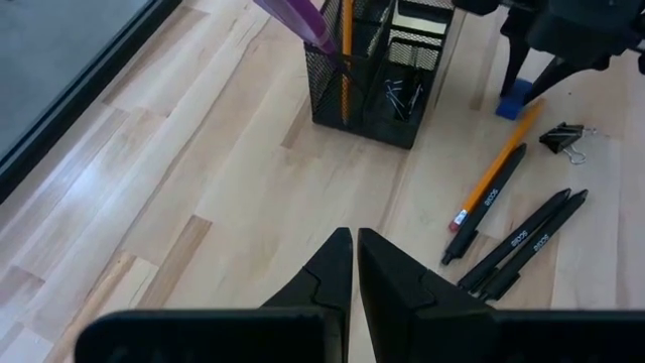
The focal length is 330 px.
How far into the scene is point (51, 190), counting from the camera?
roughly 31.3 cm
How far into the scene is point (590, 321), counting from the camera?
roughly 3.5 cm
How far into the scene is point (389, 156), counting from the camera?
roughly 31.6 cm
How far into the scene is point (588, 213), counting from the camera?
roughly 28.2 cm
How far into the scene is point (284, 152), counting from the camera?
roughly 32.2 cm
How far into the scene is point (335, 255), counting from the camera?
roughly 8.3 cm
